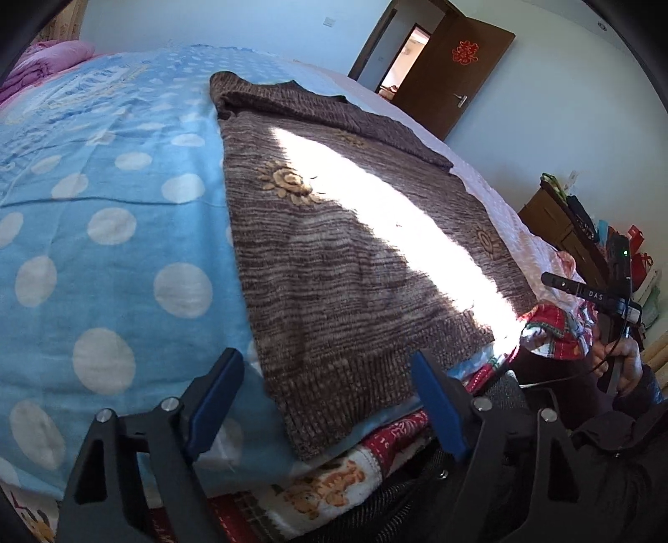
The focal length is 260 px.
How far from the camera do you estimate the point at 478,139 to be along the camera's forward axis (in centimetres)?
171.2

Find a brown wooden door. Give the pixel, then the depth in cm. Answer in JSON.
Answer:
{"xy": [454, 100], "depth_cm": 170.7}

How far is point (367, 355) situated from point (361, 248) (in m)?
0.070

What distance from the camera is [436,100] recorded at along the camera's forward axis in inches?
73.85

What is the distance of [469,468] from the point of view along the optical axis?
43 mm

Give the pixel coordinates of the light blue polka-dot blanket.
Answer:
[105, 217]

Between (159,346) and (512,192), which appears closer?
(159,346)

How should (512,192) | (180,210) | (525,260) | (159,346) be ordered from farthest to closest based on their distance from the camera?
(512,192)
(525,260)
(180,210)
(159,346)

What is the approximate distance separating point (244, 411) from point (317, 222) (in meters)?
0.119

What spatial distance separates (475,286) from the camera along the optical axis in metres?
0.225

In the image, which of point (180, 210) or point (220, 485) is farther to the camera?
point (180, 210)

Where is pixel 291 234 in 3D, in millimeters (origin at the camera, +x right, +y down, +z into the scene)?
(-21, -30, 151)

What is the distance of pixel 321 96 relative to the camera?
40.3 centimetres

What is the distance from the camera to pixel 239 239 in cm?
13.4

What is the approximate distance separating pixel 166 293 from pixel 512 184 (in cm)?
228.8

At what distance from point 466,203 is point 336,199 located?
0.257m

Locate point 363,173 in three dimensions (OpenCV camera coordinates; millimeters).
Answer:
(36, -107, 226)

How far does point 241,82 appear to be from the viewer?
276 millimetres

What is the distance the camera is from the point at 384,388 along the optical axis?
14.0cm
